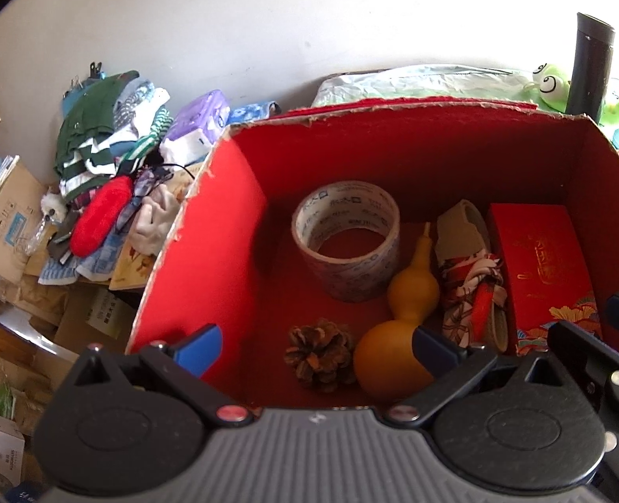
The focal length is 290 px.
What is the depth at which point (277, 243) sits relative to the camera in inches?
11.90

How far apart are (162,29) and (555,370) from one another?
81.5 centimetres

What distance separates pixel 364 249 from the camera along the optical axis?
0.271 metres

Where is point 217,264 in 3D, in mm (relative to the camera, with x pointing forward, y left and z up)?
(201, 65, -9)

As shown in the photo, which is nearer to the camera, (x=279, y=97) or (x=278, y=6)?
(x=278, y=6)

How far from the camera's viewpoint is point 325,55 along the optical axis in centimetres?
51.4

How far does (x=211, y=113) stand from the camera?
1.544 feet

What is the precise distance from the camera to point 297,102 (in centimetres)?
62.3

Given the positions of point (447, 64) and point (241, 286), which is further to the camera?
point (447, 64)

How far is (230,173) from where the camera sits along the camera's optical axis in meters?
0.216

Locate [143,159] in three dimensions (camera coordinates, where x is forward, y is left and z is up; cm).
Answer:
(51.1, 34.0, 18.8)

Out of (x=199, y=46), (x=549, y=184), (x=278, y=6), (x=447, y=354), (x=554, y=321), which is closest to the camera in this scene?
(x=447, y=354)

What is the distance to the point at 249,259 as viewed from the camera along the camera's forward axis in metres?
0.247

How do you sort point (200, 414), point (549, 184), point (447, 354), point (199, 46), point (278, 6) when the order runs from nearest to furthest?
point (200, 414)
point (447, 354)
point (549, 184)
point (278, 6)
point (199, 46)

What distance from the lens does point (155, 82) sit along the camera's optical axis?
600 millimetres

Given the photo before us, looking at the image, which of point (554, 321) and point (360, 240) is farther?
point (360, 240)

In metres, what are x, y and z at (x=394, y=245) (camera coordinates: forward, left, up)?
(0.207, -0.062, 0.004)

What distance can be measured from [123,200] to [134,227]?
3.65 inches

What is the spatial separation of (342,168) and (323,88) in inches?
14.43

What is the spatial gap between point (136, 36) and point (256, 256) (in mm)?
693

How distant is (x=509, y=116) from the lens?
15.6 cm

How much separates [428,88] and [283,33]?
1.043 ft

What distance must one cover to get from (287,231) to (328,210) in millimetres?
63
